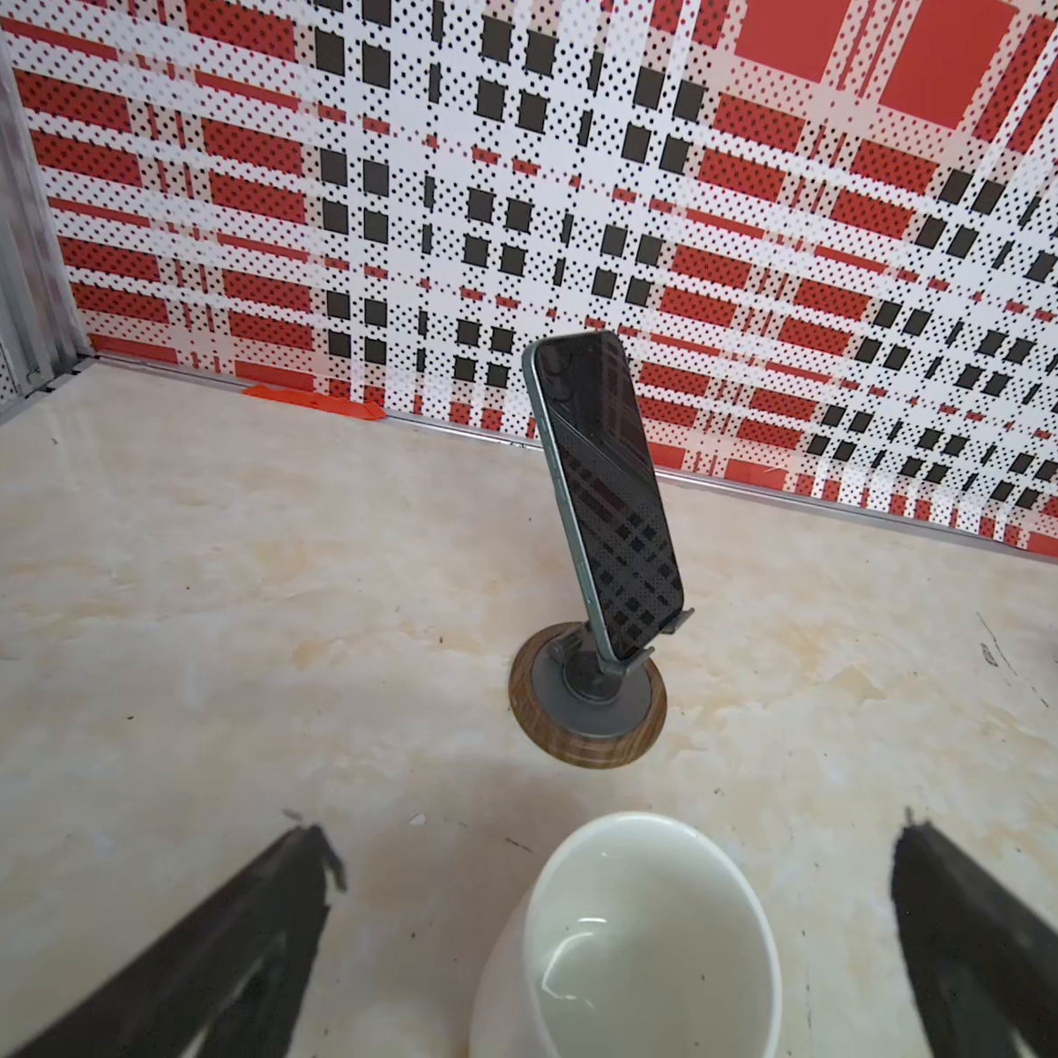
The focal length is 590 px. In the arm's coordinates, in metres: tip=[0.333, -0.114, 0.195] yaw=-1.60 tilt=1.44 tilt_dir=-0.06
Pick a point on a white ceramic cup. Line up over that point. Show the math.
White ceramic cup: at (635, 957)
Where the gripper would land: below the image
Gap right in the image ≈ 0.054 m
Gap up in the image ≈ 0.054 m
Image right, in the arm's axes = (cos(yaw), sin(yaw)) = (cos(-1.60), sin(-1.60)) = (-0.029, -1.000)
Image up, in the arm's axes = (-sin(yaw), cos(yaw)) = (1.000, -0.029)
Move = gap right · image right + gap up · image up = 0.054 · (-0.029, -1.000) + 0.054 · (1.000, -0.029) = (0.052, -0.056) m
New position = tip + move = (0.333, -0.114) + (0.052, -0.056) = (0.385, -0.170) m
Length of the move = √(0.052² + (-0.056)²) = 0.076 m
Lined up before moving (within 0.02 m)? 0.076 ≥ 0.02, so no
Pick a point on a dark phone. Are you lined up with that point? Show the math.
Dark phone: at (588, 402)
Where the gripper would land: below the image
Gap right in the image ≈ -0.002 m
Gap up in the image ≈ 0.211 m
Image right, in the arm's axes = (cos(yaw), sin(yaw)) = (cos(-1.60), sin(-1.60)) = (-0.029, -1.000)
Image up, in the arm's axes = (-sin(yaw), cos(yaw)) = (1.000, -0.029)
Move = gap right · image right + gap up · image up = -0.002 · (-0.029, -1.000) + 0.211 · (1.000, -0.029) = (0.211, -0.004) m
New position = tip + move = (0.333, -0.114) + (0.211, -0.004) = (0.544, -0.118) m
Length of the move = √(0.211² + (-0.004)²) = 0.211 m
Lined up (within 0.02 m)? 0.211 ≥ 0.02, so no
